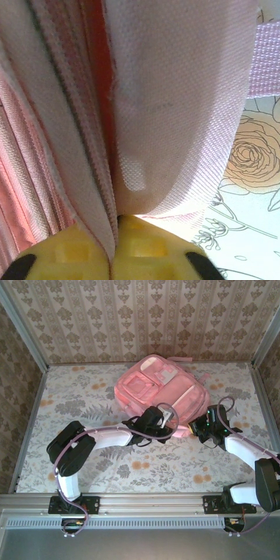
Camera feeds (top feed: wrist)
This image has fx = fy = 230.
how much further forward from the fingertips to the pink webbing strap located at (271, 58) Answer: 2.5 cm
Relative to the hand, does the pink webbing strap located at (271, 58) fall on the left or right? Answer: right
